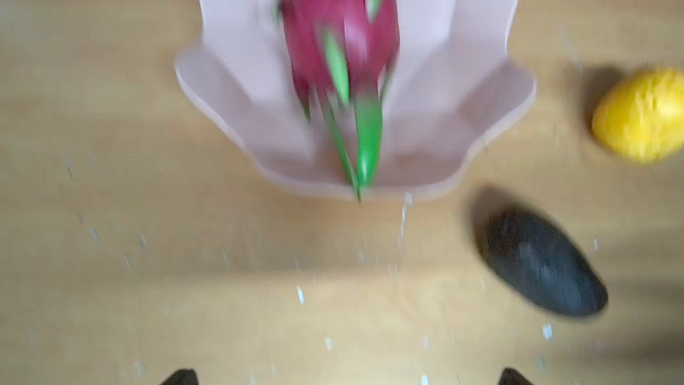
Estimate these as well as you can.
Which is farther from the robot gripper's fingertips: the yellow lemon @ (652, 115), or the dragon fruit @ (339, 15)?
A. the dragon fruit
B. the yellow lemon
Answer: B. the yellow lemon
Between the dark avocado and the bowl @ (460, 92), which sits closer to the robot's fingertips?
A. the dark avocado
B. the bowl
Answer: A. the dark avocado
